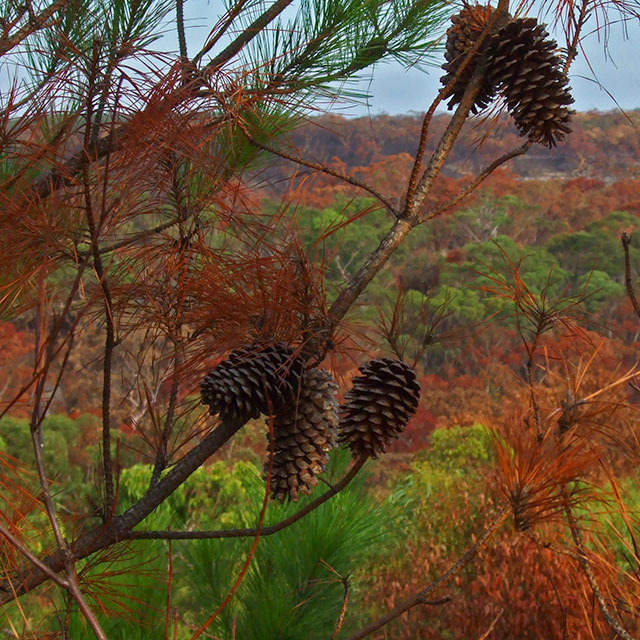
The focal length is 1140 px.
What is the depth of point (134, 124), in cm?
104.5
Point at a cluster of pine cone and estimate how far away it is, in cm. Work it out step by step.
Location: (311, 409)
Endpoints: (203, 397), (407, 419)
Span in pixels = √((407 − 203)² + (419 − 397)²) = 205 px
Actual span ≈ 18.4 cm
Distance from the camera = focal length × actual span ÷ span in pixels = 1140 × 18.4 ÷ 205 = 102.3 cm
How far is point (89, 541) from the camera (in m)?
1.03
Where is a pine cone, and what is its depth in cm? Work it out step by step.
Location: (304, 436)
Endpoints: (283, 501), (324, 370)
Span in pixels = √((324 − 283)² + (501 − 370)²) = 137 px
Actual span ≈ 12.5 cm
Distance from the camera = focal length × actual span ÷ span in pixels = 1140 × 12.5 ÷ 137 = 104.0 cm
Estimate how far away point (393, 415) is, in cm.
100.9
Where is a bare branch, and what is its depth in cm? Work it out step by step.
Location: (323, 169)
Endpoints: (243, 131), (397, 211)
Span in pixels = √((397 − 243)² + (211 − 131)²) = 174 px
Actual span ≈ 16.4 cm
Distance from the camera = focal length × actual span ÷ span in pixels = 1140 × 16.4 ÷ 174 = 107.4 cm
